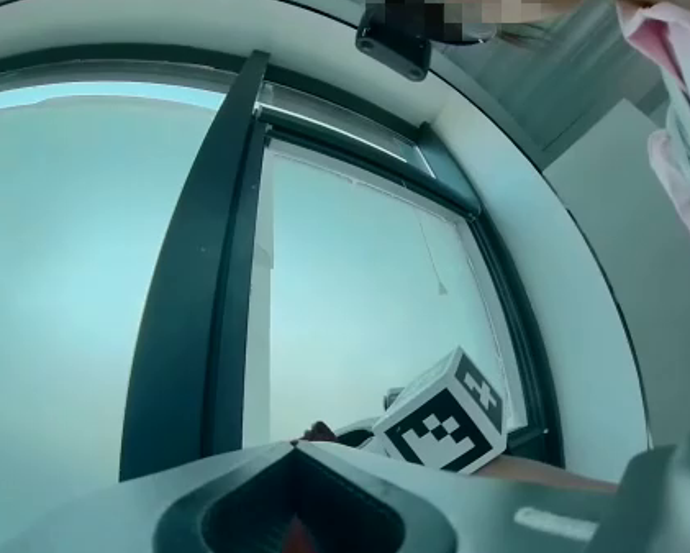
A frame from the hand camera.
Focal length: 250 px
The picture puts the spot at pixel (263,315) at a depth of 39.8 cm.
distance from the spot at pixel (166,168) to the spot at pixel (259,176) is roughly 21.6 cm
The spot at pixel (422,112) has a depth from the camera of 127.5 cm.
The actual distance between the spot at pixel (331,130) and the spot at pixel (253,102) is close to 21.8 cm.
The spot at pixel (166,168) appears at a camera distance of 43.8 cm.
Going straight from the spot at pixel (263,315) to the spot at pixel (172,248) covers 18.7 cm.
